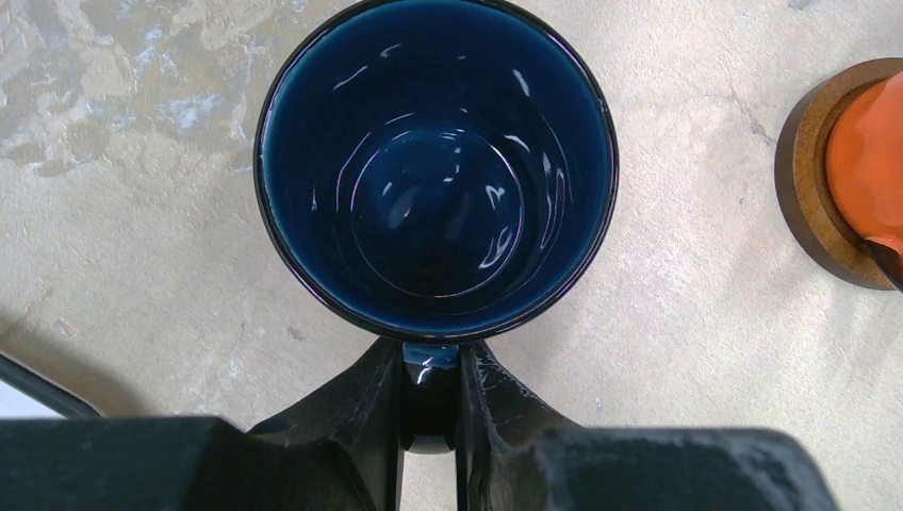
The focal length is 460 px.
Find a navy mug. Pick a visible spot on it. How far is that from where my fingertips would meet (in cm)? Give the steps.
Where the fingertips would meet: at (434, 337), depth ≈ 14.8 cm
Navy mug: at (437, 148), depth ≈ 16.0 cm
Ahead = object depth - fingertip depth = 16.0 - 14.8 = 1.2 cm
Right of the fingertips ≈ 0.0 cm
Down from the fingertips ≈ -6.4 cm
Distance = √(ahead² + right² + down²) = √(1.2² + 0.0² + (-6.4)²) = 6.5 cm
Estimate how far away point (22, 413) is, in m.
0.179
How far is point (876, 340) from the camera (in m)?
0.215
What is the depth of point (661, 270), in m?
0.210
